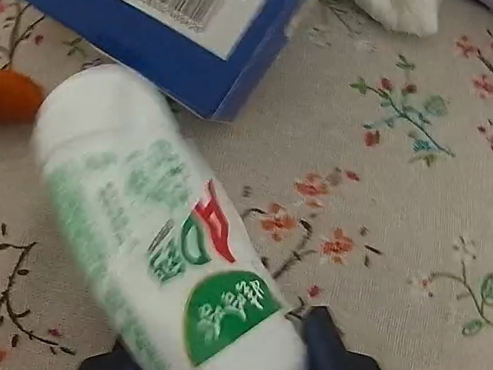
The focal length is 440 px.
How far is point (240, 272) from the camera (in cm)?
9.9
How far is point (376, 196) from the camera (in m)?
0.14
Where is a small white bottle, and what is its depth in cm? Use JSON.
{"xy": [157, 238], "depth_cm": 9.7}
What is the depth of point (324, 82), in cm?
14.8
